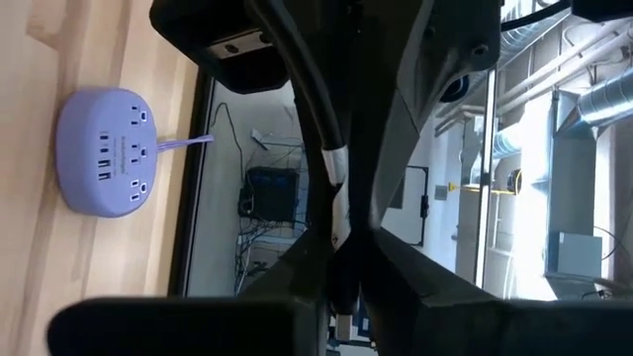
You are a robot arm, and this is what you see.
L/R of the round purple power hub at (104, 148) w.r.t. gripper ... Left
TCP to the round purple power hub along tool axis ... 14.2cm
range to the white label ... 9.1cm
